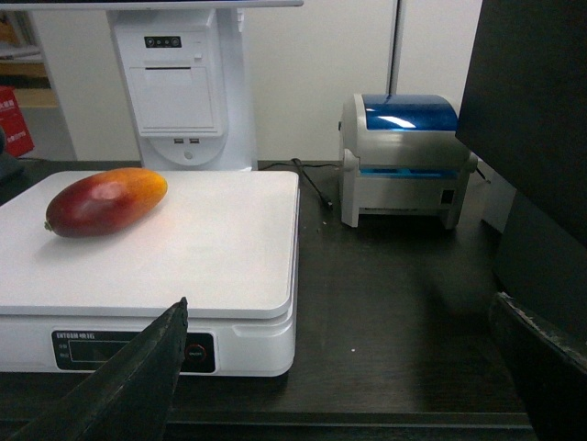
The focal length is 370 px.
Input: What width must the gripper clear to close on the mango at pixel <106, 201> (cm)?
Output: It measures about 6.1 centimeters.
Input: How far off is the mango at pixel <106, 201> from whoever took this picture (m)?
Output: The camera is 0.353 meters from the mango at pixel <106, 201>.
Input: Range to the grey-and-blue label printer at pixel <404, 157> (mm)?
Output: It's about 515 millimeters away.
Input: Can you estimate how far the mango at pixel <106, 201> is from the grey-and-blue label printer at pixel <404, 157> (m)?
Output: That's roughly 0.376 meters.
